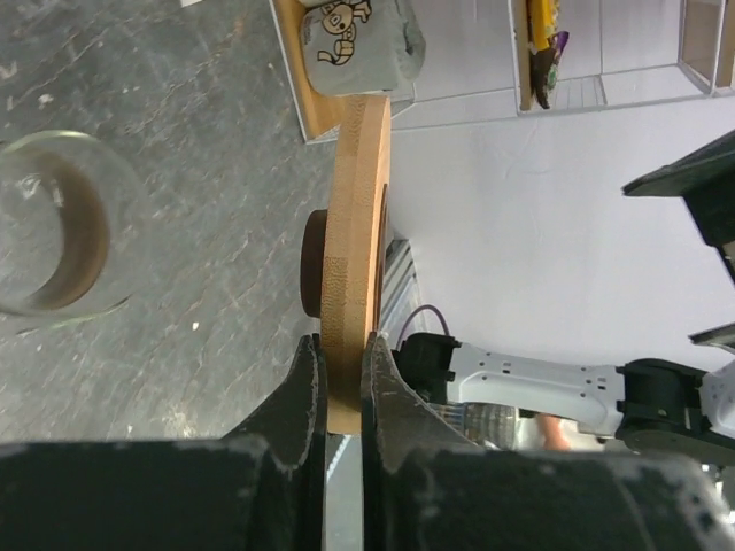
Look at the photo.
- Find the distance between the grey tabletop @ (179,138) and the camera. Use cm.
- About 40.6 centimeters.
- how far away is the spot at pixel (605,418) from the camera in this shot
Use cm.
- Maybe 54.7 centimeters.
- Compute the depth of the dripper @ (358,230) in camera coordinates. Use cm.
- Looks like 12.6 centimeters.
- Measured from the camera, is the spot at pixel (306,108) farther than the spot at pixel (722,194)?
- Yes
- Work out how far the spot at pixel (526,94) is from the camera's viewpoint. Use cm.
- I'd say 49.2 centimeters.
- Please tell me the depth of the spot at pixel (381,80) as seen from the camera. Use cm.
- The depth is 54.3 centimeters.
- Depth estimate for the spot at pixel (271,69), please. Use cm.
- Roughly 52.6 centimeters.
